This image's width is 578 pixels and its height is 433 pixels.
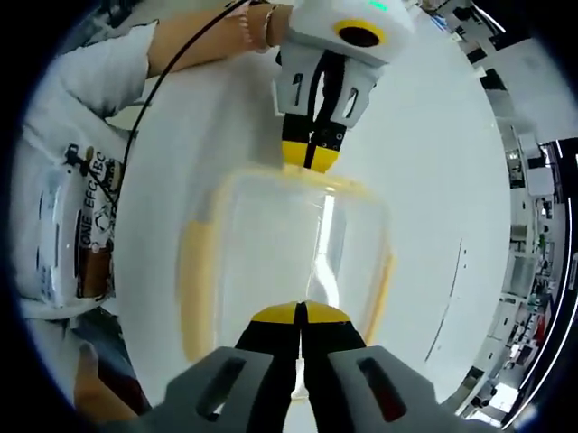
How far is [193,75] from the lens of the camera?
170mm

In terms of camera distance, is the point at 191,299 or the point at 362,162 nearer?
the point at 191,299

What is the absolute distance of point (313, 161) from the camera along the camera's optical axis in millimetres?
154

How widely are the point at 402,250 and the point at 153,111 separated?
0.39 m

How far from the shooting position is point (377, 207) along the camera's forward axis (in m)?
0.23

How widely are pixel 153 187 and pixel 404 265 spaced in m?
0.34

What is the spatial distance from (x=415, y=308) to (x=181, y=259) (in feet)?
1.14

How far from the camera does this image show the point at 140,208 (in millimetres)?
158

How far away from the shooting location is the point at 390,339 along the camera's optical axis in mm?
240

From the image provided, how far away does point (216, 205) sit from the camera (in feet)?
0.60

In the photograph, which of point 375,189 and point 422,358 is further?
point 422,358

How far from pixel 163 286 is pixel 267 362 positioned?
183 millimetres

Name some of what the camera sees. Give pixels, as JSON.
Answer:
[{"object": "clear storage box", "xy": [298, 262]}]

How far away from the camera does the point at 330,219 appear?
21.4 centimetres

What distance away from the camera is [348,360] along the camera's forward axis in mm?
51

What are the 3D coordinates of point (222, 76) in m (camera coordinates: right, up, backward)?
(-0.100, 0.187, -0.181)

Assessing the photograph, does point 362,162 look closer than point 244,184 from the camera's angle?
No

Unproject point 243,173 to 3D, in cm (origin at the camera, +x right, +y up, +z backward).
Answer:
(-5.9, 4.8, -19.0)
